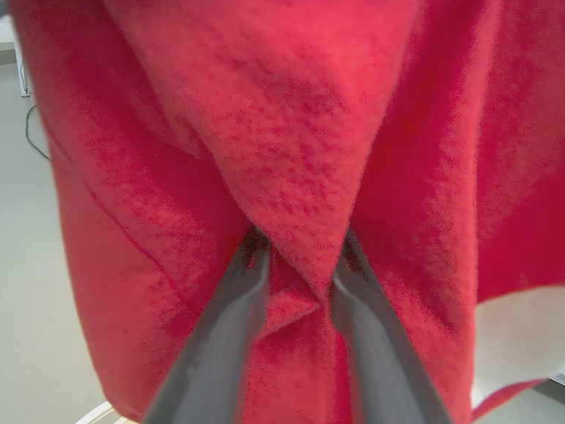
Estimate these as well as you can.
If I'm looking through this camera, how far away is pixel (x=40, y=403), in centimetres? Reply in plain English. The range from the camera to pixel (x=40, y=403) is 52.7 centimetres.
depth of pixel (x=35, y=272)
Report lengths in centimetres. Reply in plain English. The distance from the camera to pixel (x=35, y=272) is 74.5 centimetres.
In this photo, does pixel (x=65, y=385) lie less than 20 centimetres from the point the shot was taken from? no
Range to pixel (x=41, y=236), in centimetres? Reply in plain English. From the viewpoint of this photo, pixel (x=41, y=236) is 83.8 centimetres away.
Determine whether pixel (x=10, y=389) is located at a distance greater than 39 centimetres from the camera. yes
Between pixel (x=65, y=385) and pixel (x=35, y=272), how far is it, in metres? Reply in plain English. The segment joining pixel (x=35, y=272) and pixel (x=65, y=385) has a length of 0.296 metres.
